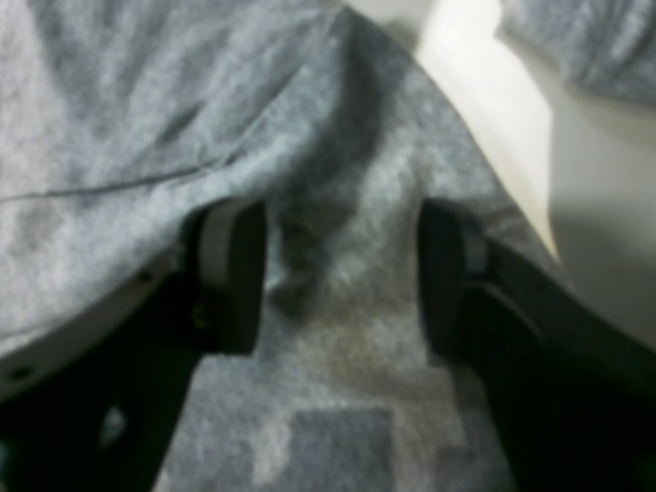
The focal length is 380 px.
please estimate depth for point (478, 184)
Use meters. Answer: 0.116 m.
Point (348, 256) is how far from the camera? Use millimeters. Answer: 112 mm.
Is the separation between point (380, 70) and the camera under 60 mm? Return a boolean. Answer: False
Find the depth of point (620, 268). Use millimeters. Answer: 111 mm.
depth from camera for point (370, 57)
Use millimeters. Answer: 121 mm.
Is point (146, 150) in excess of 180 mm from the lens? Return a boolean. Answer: False
